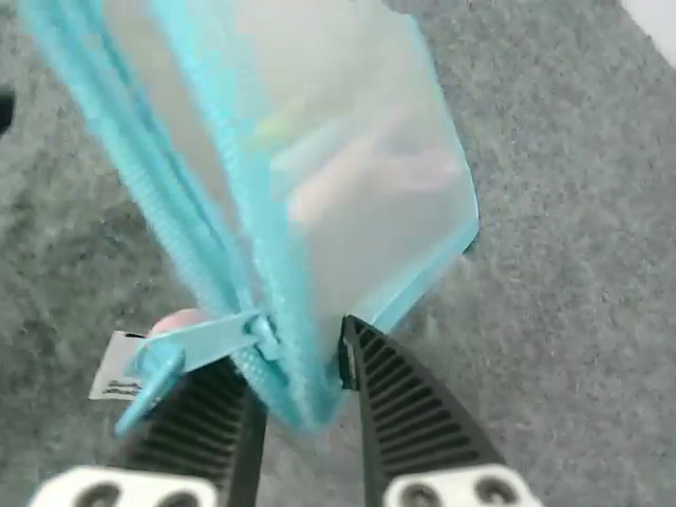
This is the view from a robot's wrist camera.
What's the distance to the spot at pixel x=7, y=258 from the camera position? Round it.
Answer: 21 centimetres, roughly.
What's the distance to the spot at pixel x=10, y=34 from the camera position? Round it.
Answer: 23 centimetres, roughly.
What's the distance to the spot at pixel x=593, y=338 from the camera position? Round it.
Answer: 28 centimetres, roughly.
What's the distance to the spot at pixel x=615, y=217 from the camera position? Round it.
Answer: 30 centimetres, roughly.
What's the distance to the spot at pixel x=570, y=38 from the camera position? Round it.
Answer: 32 centimetres, roughly.
What's the distance to the spot at pixel x=431, y=342 from the camera position? Round it.
Answer: 25 centimetres, roughly.
